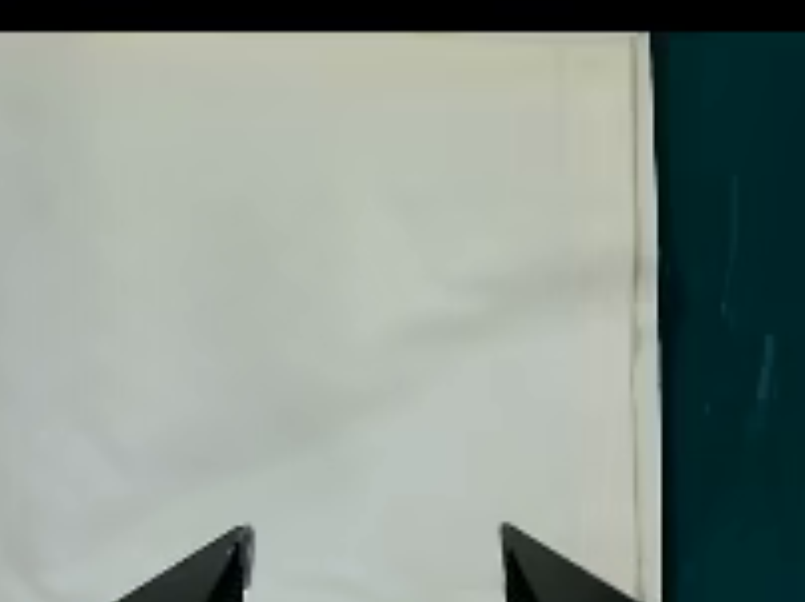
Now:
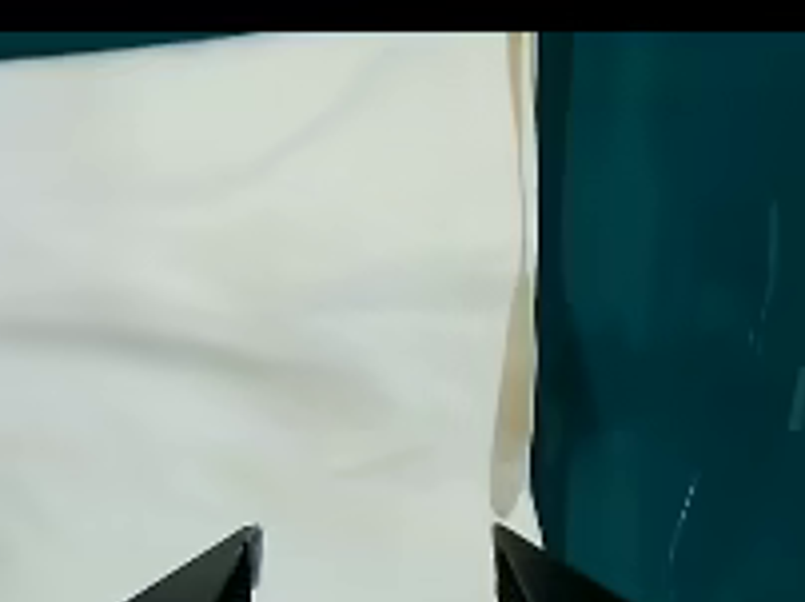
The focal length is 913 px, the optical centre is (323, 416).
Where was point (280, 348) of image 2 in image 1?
[325, 383]
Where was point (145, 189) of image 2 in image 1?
[202, 214]
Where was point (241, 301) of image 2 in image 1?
[289, 333]
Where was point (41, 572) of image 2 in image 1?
[62, 570]
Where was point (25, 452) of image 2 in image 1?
[56, 454]
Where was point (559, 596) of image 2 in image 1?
on the gripper
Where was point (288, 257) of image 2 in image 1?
[341, 296]
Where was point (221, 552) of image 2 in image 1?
on the gripper
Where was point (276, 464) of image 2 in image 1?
[310, 492]
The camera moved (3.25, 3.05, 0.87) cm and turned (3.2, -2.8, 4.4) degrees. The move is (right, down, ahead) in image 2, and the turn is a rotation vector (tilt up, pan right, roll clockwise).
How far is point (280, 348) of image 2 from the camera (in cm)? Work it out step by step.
In image 1: (325, 383)
Lens distortion: small
Corrected for the turn = (325, 383) rotated by (-3.2, 2.8, -4.4) degrees = (369, 432)
Disparity in x = 369 - 280 = 89 px
Pixels from centre = 369 - 323 = 46 px
Depth = (focal length * move right - pixels from centre * move ahead) / disparity = (913 * 3.25 - 46 * 0.87) / 89 = (2967.25 - 40.02) / 89 = 2927.23 / 89 = 32.9 cm
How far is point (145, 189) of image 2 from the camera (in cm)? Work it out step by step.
In image 1: (202, 214)
Lens distortion: small
Corrected for the turn = (202, 214) rotated by (-3.2, 2.8, -4.4) degrees = (235, 276)
Disparity in x = 235 - 145 = 90 px
Pixels from centre = 235 - 323 = -88 px
Depth = (focal length * move right - pixels from centre * move ahead) / disparity = (913 * 3.25 - (-88) * 0.87) / 90 = (2967.25 - (-76.56)) / 90 = 3043.81 / 90 = 33.8 cm
